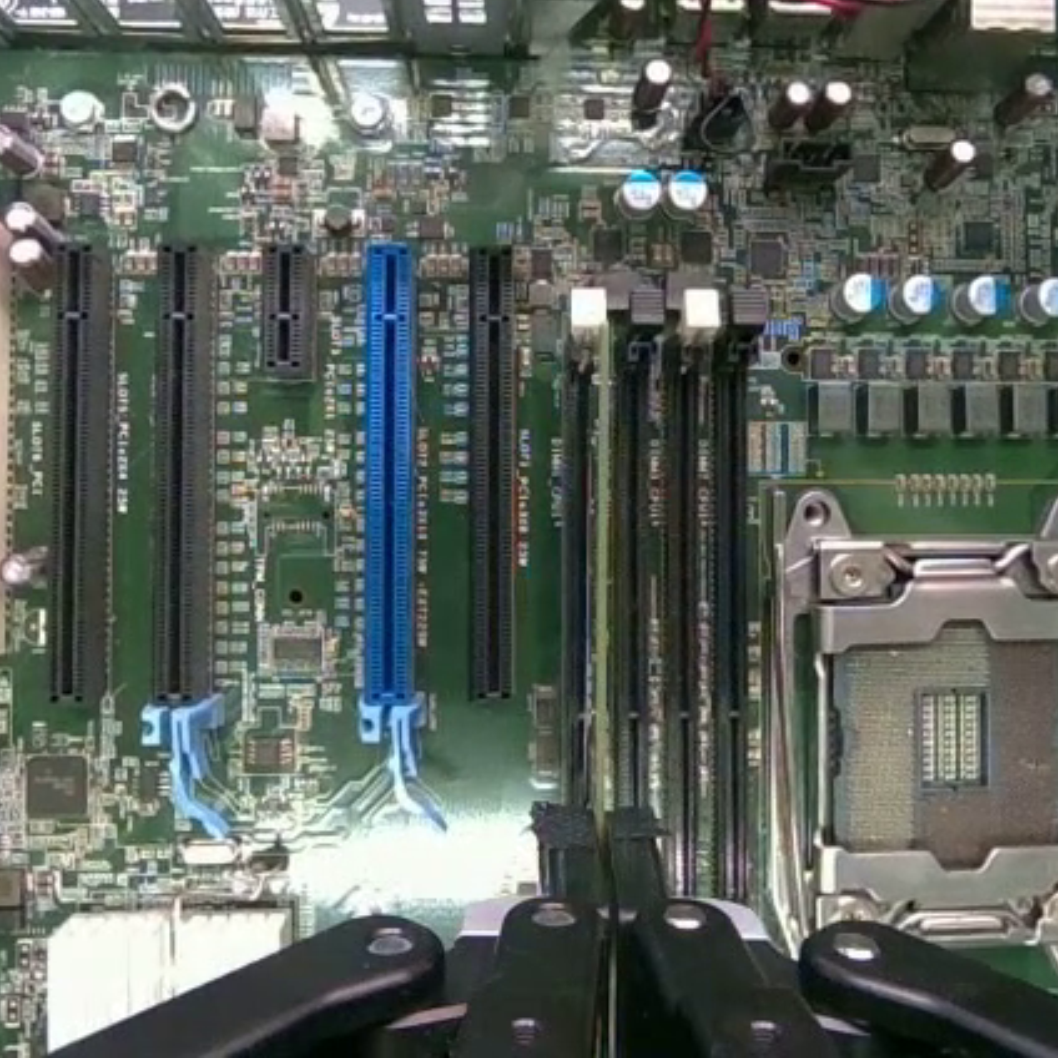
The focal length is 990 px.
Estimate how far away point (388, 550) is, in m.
0.196
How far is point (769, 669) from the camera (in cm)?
20.5
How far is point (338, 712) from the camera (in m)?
0.201
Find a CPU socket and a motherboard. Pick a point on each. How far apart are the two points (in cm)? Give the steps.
CPU socket: pixel (959, 794), depth ≈ 20.5 cm
Motherboard: pixel (393, 460), depth ≈ 19.7 cm
Gap in the image plane ≈ 13.7 cm
Depth gap = 20.5 − 19.7 = 0.8 cm
Straight-line distance = √(gap in the image plane² + depth gap²) = √(13.7² + 0.8²) = 13.7 cm
